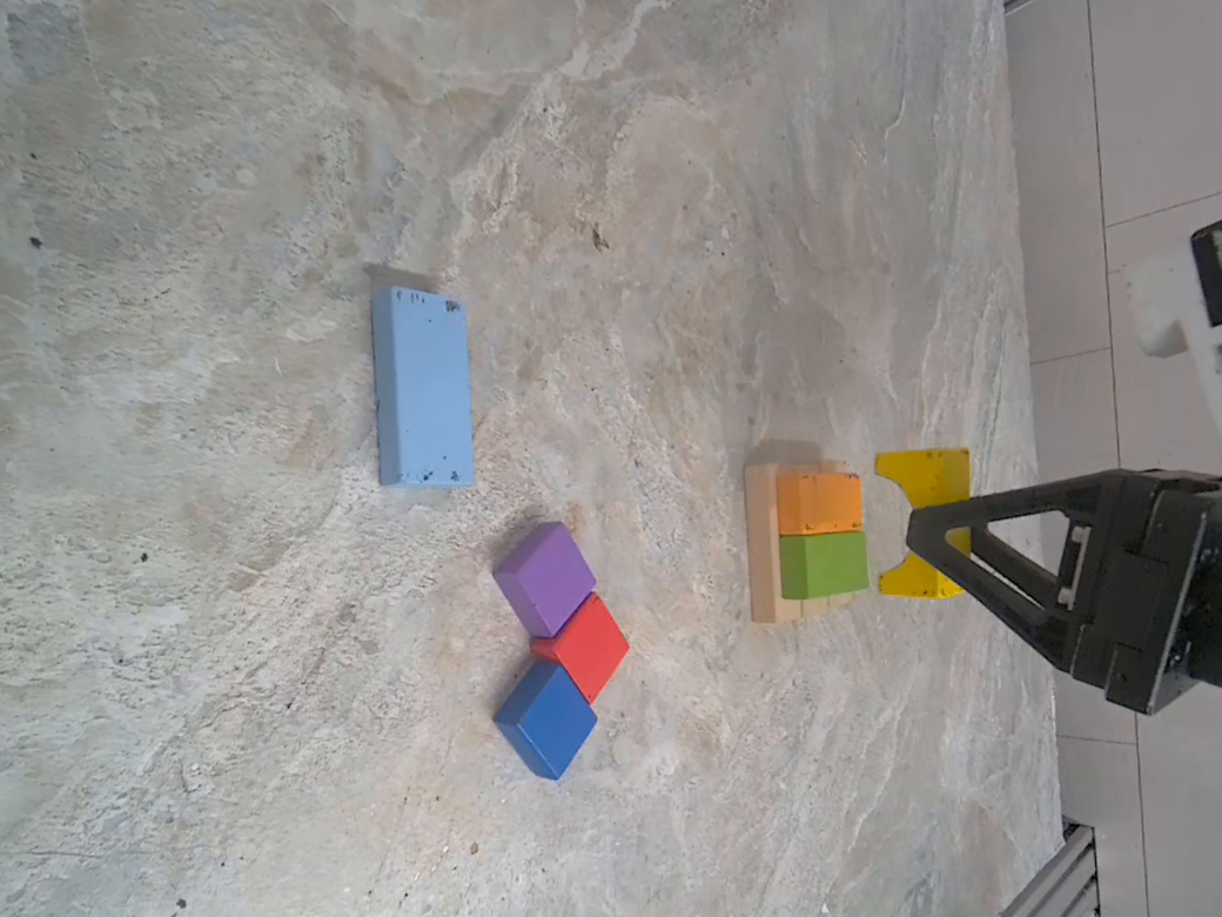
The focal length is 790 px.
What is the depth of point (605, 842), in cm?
33.2
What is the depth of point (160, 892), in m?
0.219
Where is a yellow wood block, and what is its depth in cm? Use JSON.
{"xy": [927, 473], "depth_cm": 33.6}
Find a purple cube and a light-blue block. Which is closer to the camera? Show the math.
Purple cube: pixel (544, 576), depth ≈ 29.6 cm
Light-blue block: pixel (418, 321), depth ≈ 26.2 cm
Depths: 26.2 < 29.6
Closer to the camera: light-blue block
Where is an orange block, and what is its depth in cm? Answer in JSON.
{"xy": [818, 497], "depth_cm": 40.0}
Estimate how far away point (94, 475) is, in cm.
21.1
